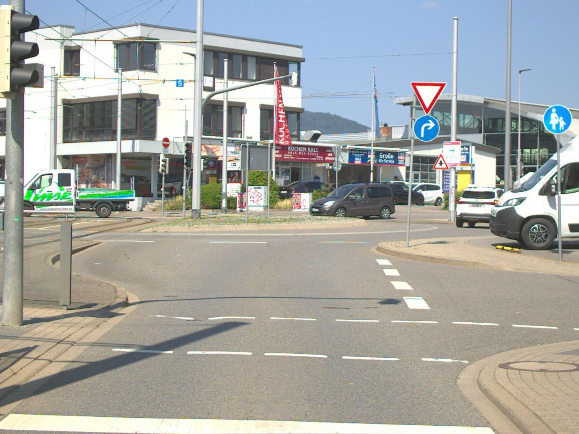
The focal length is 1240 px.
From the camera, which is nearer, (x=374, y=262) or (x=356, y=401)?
(x=356, y=401)

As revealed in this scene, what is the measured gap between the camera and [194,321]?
14.1 metres

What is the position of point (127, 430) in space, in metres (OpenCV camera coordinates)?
(-1.01, 1.32, 7.72)

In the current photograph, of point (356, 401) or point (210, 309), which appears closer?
point (356, 401)

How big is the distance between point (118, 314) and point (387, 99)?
5717cm

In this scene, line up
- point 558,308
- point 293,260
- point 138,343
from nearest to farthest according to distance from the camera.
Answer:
point 138,343 → point 558,308 → point 293,260

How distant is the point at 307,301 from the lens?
654 inches

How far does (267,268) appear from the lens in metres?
23.0

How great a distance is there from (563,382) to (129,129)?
63971mm

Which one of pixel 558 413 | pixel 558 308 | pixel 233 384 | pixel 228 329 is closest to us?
pixel 558 413

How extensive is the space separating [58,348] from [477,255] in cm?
1628

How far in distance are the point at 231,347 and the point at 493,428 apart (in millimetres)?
4082

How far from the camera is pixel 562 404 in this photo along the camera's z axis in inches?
343

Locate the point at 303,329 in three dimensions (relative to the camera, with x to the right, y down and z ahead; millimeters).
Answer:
(157, 1213, 13462)

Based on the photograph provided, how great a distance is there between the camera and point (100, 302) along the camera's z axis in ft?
50.0

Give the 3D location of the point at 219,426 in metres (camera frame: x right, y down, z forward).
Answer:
(-0.45, 1.34, 7.98)

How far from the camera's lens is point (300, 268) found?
23179mm

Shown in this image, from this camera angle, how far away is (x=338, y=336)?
42.7 feet

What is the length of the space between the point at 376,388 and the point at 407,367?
49.5 inches

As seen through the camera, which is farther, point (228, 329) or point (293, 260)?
point (293, 260)

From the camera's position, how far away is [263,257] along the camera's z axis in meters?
26.4

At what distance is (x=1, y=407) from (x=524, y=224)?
20673 millimetres

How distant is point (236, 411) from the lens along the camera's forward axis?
8518 mm
